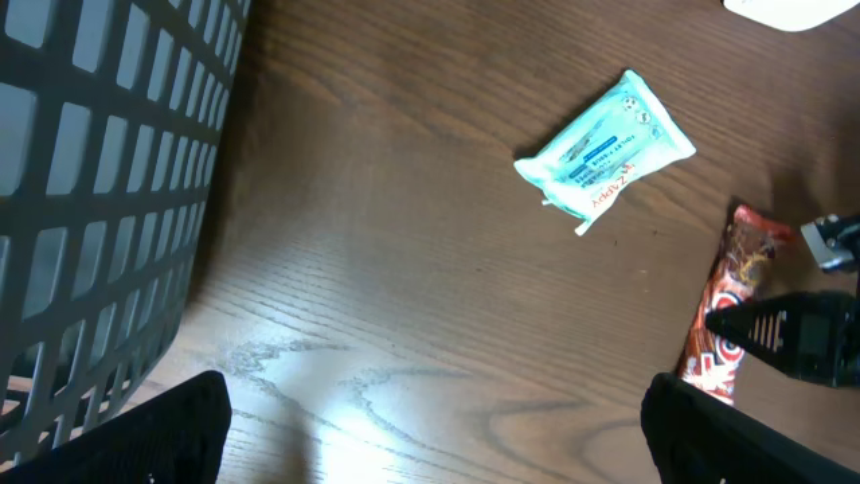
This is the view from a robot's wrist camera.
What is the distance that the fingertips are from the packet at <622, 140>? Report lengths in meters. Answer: ~0.310 meters
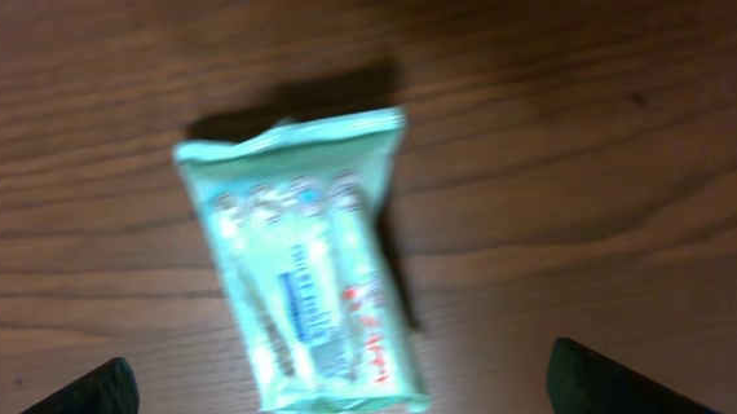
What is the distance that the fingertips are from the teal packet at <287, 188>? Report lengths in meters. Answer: ~0.074 meters
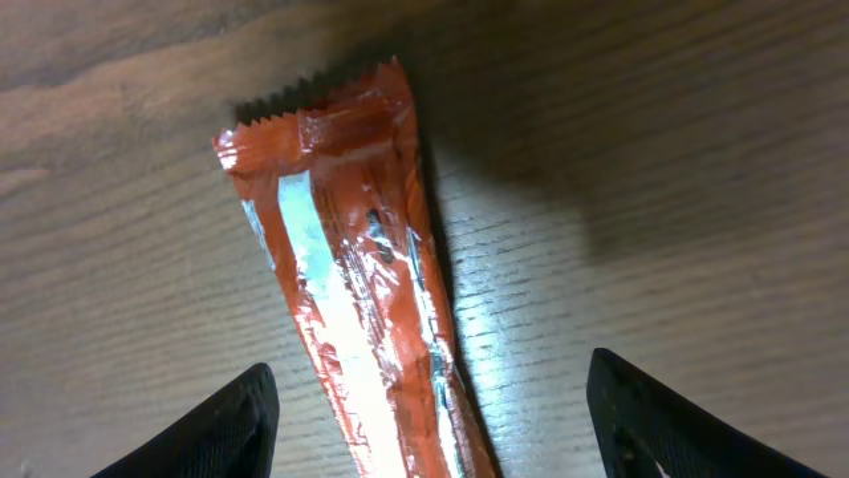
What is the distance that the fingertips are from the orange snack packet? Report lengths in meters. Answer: ~0.058 meters
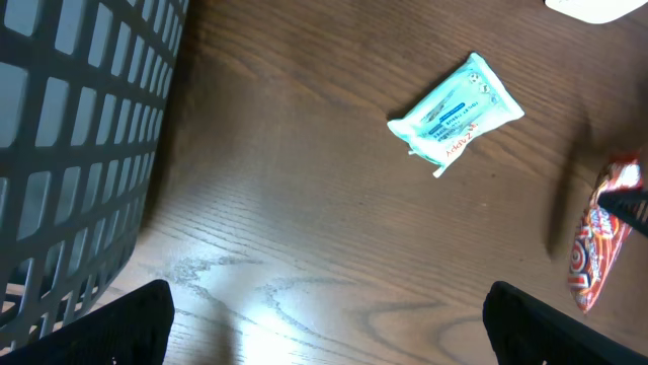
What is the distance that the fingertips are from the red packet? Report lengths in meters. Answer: ~0.397 meters
